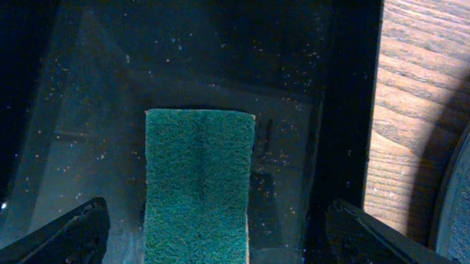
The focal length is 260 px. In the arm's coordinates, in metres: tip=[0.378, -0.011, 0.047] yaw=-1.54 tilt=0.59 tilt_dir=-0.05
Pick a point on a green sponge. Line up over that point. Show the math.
Green sponge: pixel (199, 140)
Going straight down, the gripper lands at: (212, 197)
Error right in the image ≈ -0.007 m
Error up in the image ≈ 0.029 m
Image right, in the arm's axes = (cos(yaw), sin(yaw)) = (cos(-1.54), sin(-1.54)) = (0.031, -1.000)
Image up, in the arm's axes = (-sin(yaw), cos(yaw)) = (1.000, 0.031)
Move = error right · image right + error up · image up = -0.007 · (0.031, -1.000) + 0.029 · (1.000, 0.031) = (0.029, 0.008) m
Goal = tip + move = (0.378, -0.011) + (0.029, 0.008) = (0.407, -0.003) m
Length of the move = √(0.029² + 0.008²) = 0.030 m
Lined up before the move (within 0.02 m)? 0.030 ≥ 0.02, so no
